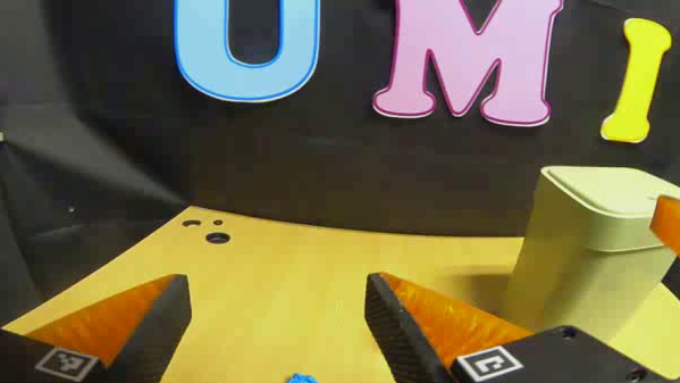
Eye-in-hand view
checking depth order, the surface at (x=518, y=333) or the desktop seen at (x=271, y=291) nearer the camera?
surface at (x=518, y=333)
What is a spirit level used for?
A spirit level is used to check whether a surface is level or upright.
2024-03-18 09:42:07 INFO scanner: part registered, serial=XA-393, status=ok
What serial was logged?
The logged serial is XA-393.
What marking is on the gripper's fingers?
Black and white square tags
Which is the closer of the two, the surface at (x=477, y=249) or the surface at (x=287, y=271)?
surface at (x=287, y=271)
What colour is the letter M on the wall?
The letter M is pink.
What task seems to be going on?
Possibly reaching for a small blue object
